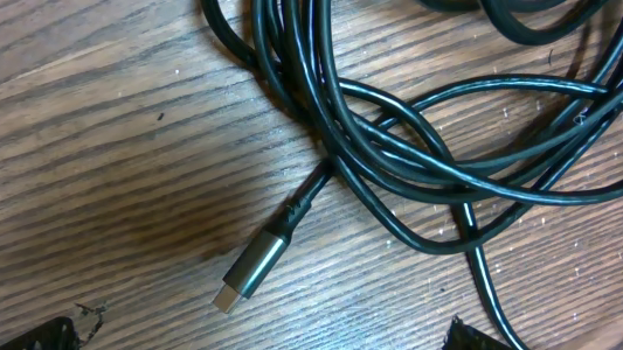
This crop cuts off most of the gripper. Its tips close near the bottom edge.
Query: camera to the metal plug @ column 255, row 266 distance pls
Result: 11.4 cm
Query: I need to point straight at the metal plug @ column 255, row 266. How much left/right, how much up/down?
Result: 0.2 cm to the left / 0.6 cm up
